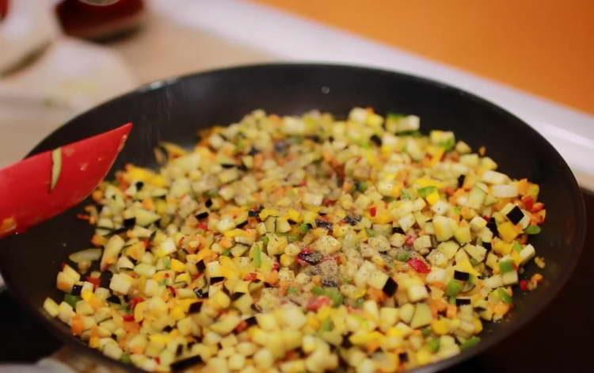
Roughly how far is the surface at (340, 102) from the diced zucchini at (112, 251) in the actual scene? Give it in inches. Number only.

6

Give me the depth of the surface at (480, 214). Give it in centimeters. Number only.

45

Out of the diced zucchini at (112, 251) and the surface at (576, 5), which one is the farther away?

surface at (576, 5)

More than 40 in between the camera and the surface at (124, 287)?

No.

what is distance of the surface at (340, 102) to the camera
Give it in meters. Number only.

0.52

